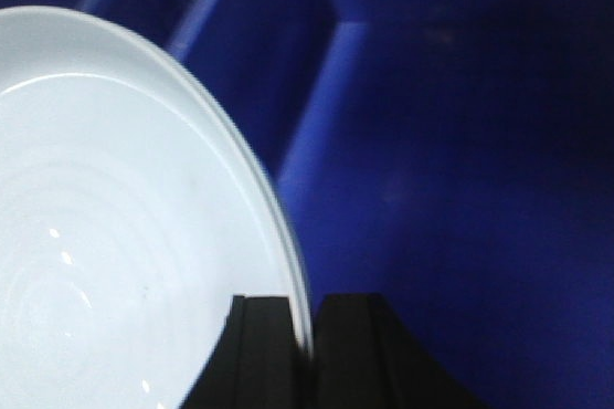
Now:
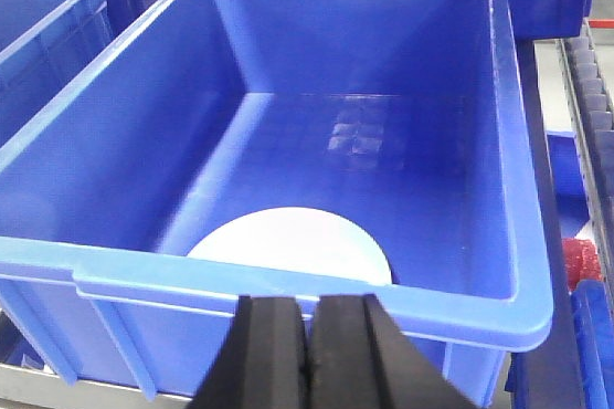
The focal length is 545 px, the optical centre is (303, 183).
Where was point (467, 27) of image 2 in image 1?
out of view
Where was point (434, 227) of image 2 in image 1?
[586, 242]
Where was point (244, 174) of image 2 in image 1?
[341, 151]
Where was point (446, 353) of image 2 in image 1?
out of view
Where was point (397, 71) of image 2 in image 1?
out of view
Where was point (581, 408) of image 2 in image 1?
out of view
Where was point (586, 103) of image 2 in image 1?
out of view
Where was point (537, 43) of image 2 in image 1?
out of view
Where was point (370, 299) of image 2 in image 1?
on the gripper
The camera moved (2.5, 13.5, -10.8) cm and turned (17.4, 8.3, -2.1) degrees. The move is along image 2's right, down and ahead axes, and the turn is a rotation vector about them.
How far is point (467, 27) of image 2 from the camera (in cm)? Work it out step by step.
Match in image 1: out of view, so can't triangulate
Depth by eye ≈ 62.2 cm
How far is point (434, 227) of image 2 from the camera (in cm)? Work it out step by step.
Match in image 1: (586, 242)
Lens distortion: small
Without the rotation = (586, 242) rotated by (-17.4, -8.3, 2.1) degrees = (505, 421)
Parallax in y = 421 - 227 = 194 px
Pixels from centre = 421 - 183 = 238 px
Depth = (focal length · move down - pixels from centre · move ahead) / parallax = (545 · 13.5 - 238 · (-10.8)) / 194 = (7357.5 - (-2570.4)) / 194 = 9927.9 / 194 = 51.2 cm
